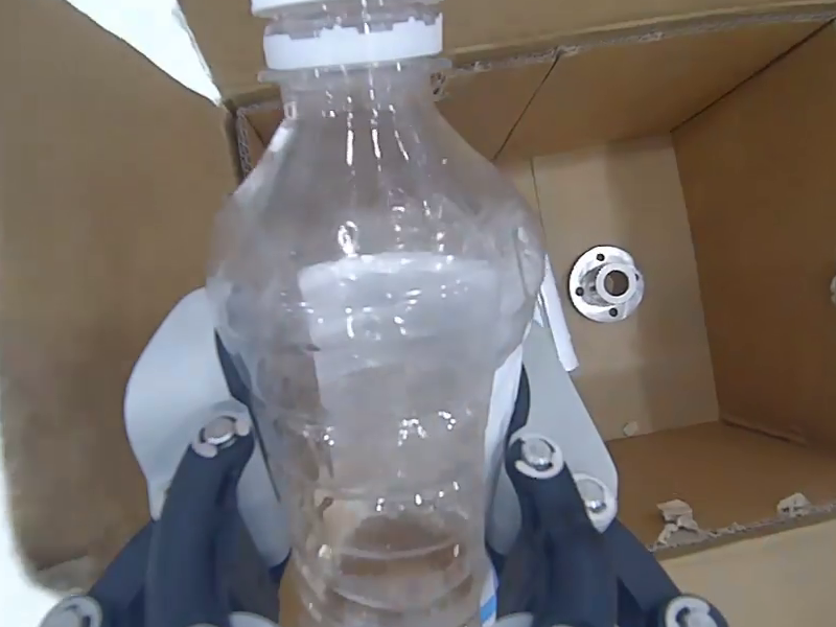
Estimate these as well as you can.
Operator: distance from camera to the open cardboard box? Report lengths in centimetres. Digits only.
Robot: 29.8
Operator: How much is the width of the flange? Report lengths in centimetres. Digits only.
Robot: 5.8
